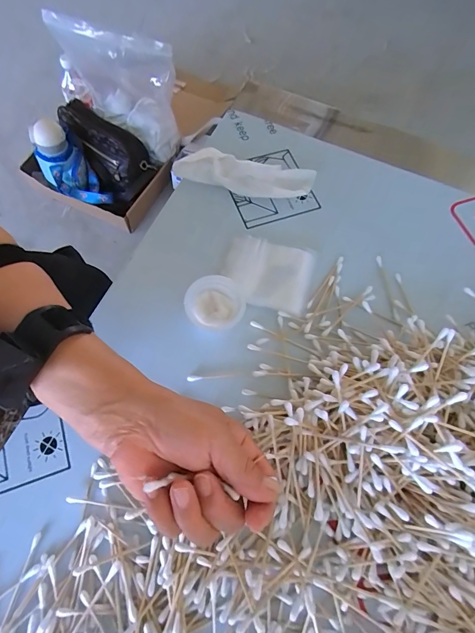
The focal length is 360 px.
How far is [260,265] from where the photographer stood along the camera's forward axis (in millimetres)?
361

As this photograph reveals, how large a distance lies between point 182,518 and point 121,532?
98 mm

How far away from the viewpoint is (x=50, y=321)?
24.4cm

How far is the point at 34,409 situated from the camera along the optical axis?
0.30 m

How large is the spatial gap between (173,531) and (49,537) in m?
0.12

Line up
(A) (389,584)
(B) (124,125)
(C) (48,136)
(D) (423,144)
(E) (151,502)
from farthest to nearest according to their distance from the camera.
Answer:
(B) (124,125) > (C) (48,136) > (D) (423,144) > (A) (389,584) > (E) (151,502)

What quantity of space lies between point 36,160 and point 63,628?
89.2 cm

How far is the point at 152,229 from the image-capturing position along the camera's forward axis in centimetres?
55.3

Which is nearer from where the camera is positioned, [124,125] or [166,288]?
[166,288]

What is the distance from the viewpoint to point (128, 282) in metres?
0.62

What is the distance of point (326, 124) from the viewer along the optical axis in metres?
0.46

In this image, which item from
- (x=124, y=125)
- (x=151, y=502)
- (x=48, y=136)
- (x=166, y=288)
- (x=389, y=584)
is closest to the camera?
(x=151, y=502)

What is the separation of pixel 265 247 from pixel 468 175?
33.5 cm

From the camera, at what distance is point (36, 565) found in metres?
0.26

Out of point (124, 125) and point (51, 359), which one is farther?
point (124, 125)

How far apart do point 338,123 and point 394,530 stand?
1.441 feet

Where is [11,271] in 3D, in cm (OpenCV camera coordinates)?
(-17.2, -3.5, 26.0)

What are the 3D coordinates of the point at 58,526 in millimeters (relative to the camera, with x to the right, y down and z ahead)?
(-140, 162, 275)

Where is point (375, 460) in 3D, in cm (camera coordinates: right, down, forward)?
(9.6, 10.0, 25.9)

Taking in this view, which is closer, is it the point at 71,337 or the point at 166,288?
the point at 71,337

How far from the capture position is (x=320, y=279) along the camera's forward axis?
363 millimetres

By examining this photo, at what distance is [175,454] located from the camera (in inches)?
8.84

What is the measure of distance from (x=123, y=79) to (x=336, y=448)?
0.87 meters
